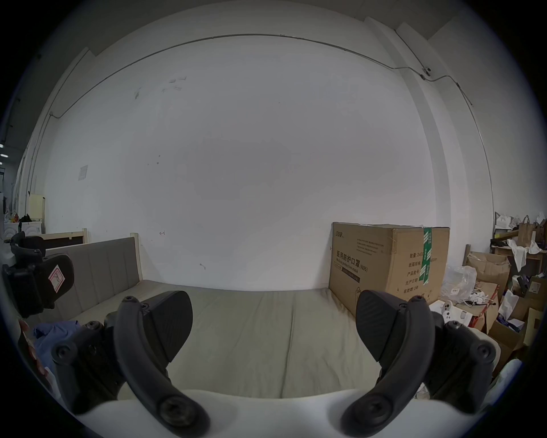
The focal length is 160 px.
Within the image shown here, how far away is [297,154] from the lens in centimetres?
110.6

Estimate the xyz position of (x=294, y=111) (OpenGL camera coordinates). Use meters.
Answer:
(0.170, 0.853, -1.099)

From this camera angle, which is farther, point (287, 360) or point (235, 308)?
point (235, 308)

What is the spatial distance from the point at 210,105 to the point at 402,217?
75.74 inches

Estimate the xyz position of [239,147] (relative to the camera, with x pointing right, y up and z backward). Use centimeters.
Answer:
(-24.7, 51.5, -107.9)

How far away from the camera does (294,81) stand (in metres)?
1.093

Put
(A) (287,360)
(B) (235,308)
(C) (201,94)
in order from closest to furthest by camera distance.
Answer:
(A) (287,360) < (B) (235,308) < (C) (201,94)

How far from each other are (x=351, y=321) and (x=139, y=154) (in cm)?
192.1

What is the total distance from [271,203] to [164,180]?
0.847m

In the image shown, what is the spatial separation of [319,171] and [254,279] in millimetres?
908

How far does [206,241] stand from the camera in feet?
3.498

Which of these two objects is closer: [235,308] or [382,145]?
[235,308]

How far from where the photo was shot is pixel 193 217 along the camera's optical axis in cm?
105.6

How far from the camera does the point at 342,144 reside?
3.675 ft

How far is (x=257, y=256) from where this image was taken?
1.097 meters

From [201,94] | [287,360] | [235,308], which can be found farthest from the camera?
[201,94]

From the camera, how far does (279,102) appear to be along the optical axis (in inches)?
42.97

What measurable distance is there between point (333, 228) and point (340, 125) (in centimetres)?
85.1

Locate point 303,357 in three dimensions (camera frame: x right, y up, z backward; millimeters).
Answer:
(115, -518, -456)

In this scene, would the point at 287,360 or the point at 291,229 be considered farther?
the point at 291,229

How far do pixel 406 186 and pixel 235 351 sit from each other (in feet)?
5.712

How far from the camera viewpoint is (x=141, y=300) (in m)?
0.690

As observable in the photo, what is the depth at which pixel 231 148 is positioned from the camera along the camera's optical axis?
3.528 feet
